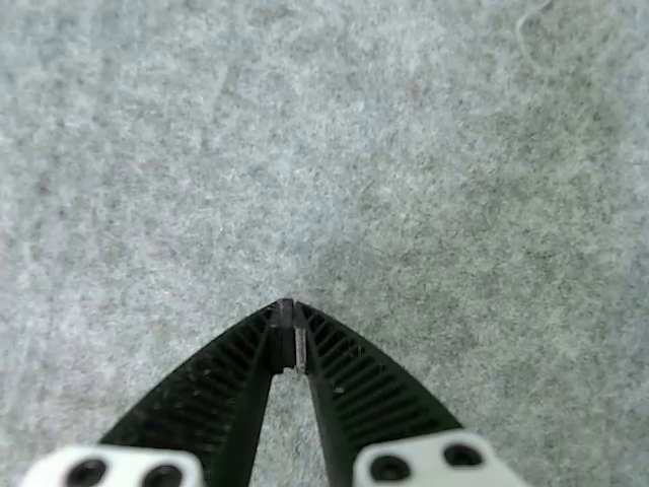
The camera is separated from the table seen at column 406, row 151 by thirteen centimetres.
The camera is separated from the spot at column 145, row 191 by thirteen centimetres.
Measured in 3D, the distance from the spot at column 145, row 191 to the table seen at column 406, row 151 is eight centimetres.
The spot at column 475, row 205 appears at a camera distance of thirteen centimetres.
